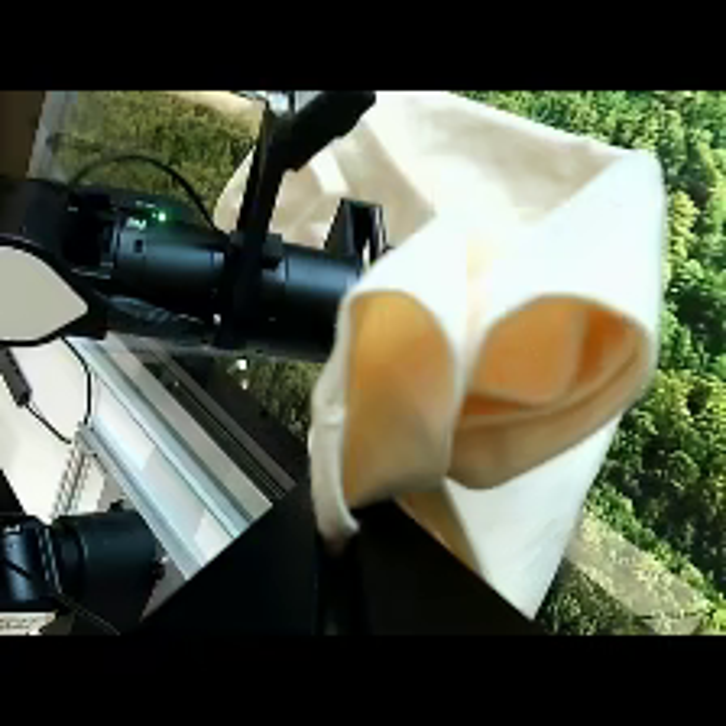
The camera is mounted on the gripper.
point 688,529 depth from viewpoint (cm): 39.2
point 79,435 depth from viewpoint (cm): 90.3
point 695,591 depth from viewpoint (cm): 39.0
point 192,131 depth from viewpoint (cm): 75.8
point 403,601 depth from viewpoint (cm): 10.6
